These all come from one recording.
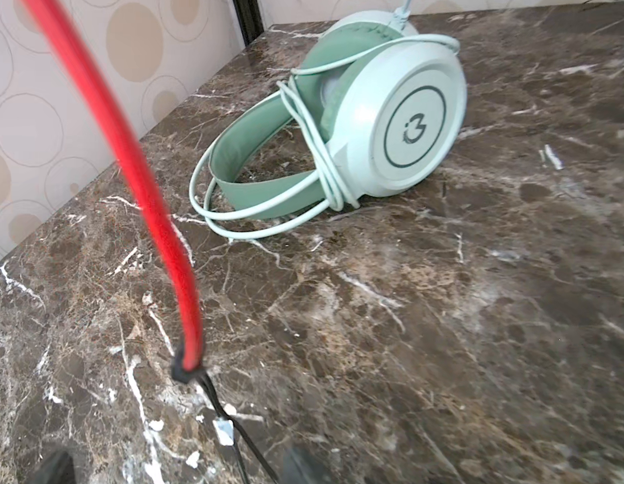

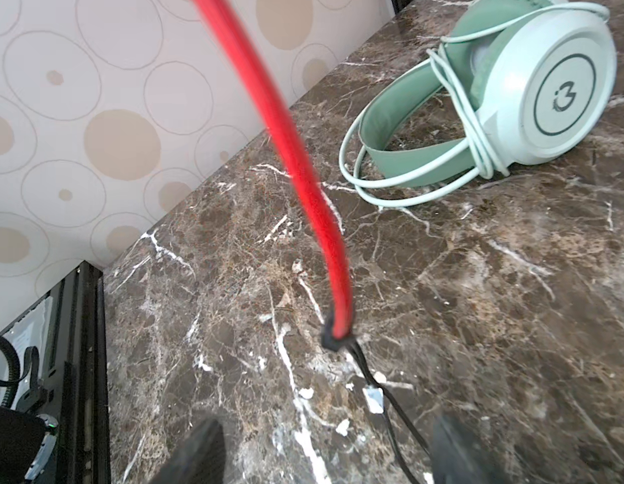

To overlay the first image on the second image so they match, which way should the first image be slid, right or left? Right.
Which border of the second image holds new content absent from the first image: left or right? Left.
